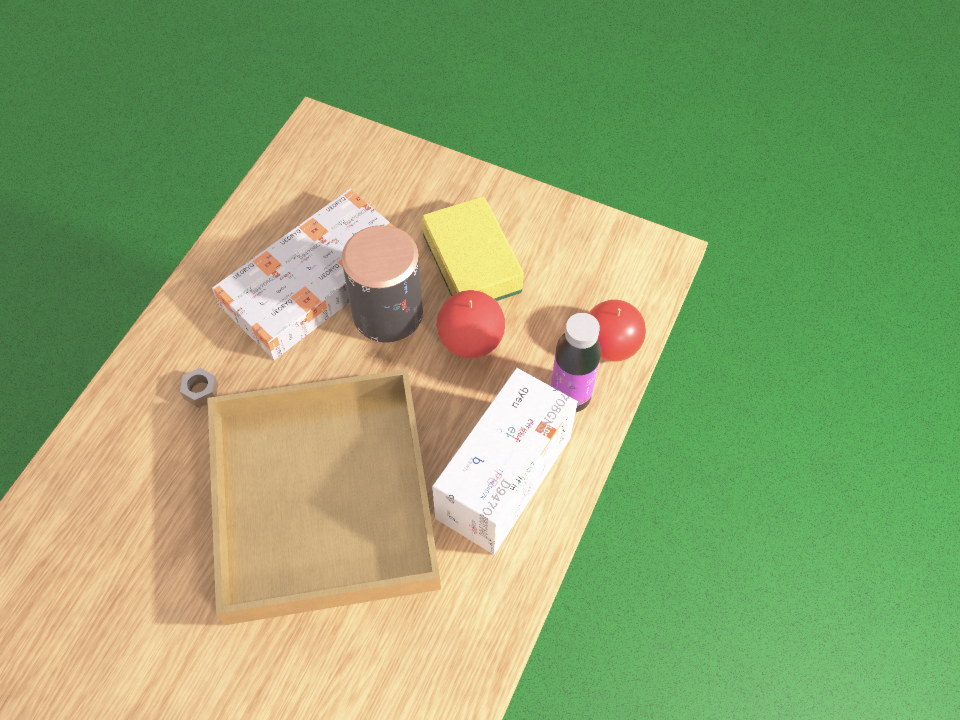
Q1. Width of the sponge near [472, 250] please. Measure in centimetres.
A1. 7.9

Q2. open gripper how much for the can? Measure in centimetres.
A2. 7.1

Q3. Determine whether the can or the box near [504, 460] is larger by longest dimension.
A3. box

Q4. quick check: the sponge near [472, 250] or the box near [504, 460] closer to cam?
A4. box

